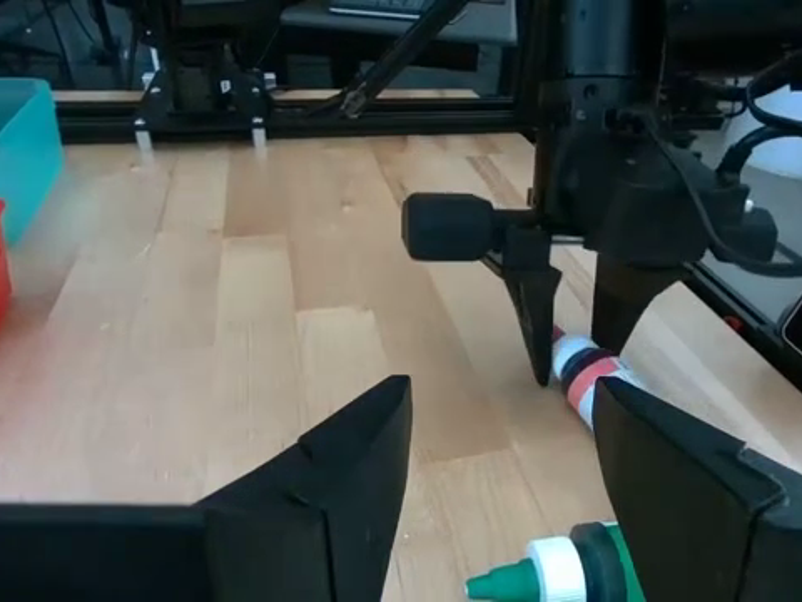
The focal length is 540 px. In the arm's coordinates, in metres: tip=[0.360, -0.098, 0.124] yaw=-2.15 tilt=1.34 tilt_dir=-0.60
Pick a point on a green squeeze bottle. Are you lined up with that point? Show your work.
Green squeeze bottle: pixel (577, 569)
Going straight down, the gripper lands: below the image
Offset right in the image ≈ 0.043 m
Offset up in the image ≈ 0.028 m
Image right, in the arm's axes = (cos(yaw), sin(yaw)) = (cos(-2.15), sin(-2.15)) = (-0.547, -0.837)
Image up, in the arm's axes = (-sin(yaw), cos(yaw)) = (0.837, -0.547)
Move = offset right × image right + offset up × image up = 0.043 × (-0.547, -0.837) + 0.028 × (0.837, -0.547) = (0.000, -0.051) m
Target = tip + move = (0.360, -0.098) + (0.000, -0.051) = (0.360, -0.149) m
Length of the move = √(0.000² + (-0.051)²) = 0.051 m
Lined up (within 0.02 m)? 0.051 ≥ 0.02, so no
